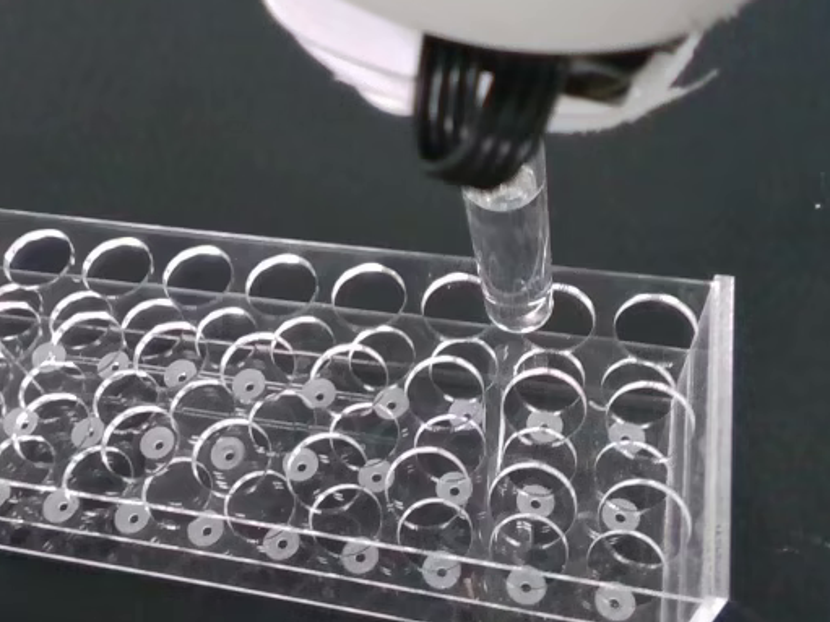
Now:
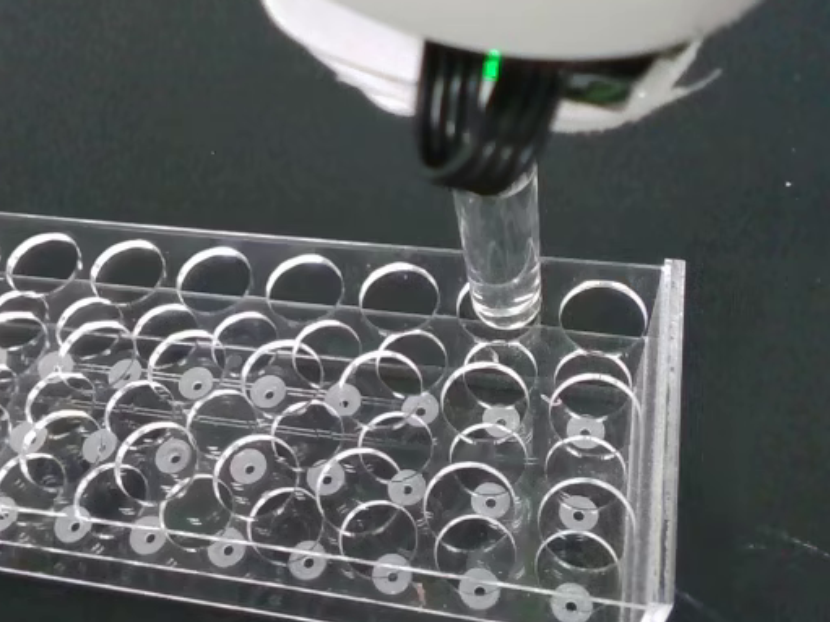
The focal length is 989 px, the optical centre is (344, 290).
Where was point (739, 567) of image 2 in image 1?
[774, 569]
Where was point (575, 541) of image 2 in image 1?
[618, 542]
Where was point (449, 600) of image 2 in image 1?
[497, 595]
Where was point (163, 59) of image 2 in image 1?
[211, 71]
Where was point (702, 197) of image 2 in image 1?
[736, 216]
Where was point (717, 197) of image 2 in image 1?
[750, 216]
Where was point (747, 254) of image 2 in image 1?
[780, 271]
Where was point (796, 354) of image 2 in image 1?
[827, 368]
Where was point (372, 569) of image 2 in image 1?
[423, 564]
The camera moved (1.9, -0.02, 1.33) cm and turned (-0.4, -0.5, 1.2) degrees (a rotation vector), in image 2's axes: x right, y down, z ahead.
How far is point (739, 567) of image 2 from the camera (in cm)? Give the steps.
In image 1: (774, 569)
Lens distortion: small
Corrected for the turn = (774, 569) rotated by (0.4, 0.5, -1.2) degrees = (789, 553)
Shift in x = 789 - 739 = 50 px
Pixels from centre = 789 - 344 = 445 px
Depth = (focal length × move right - pixels from centre × move ahead) / shift = (989 × 1.9 - 445 × 1.33) / 50 = (1879.1 - 591.85) / 50 = 1287.25 / 50 = 25.7 cm
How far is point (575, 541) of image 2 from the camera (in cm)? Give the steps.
In image 1: (618, 542)
Lens distortion: small
Corrected for the turn = (618, 542) rotated by (0.4, 0.5, -1.2) degrees = (632, 529)
Shift in x = 632 - 575 = 57 px
Pixels from centre = 632 - 344 = 288 px
Depth = (focal length × move right - pixels from centre × move ahead) / shift = (989 × 1.9 - 288 × 1.33) / 57 = (1879.1 - 383.04) / 57 = 1496.06 / 57 = 26.2 cm
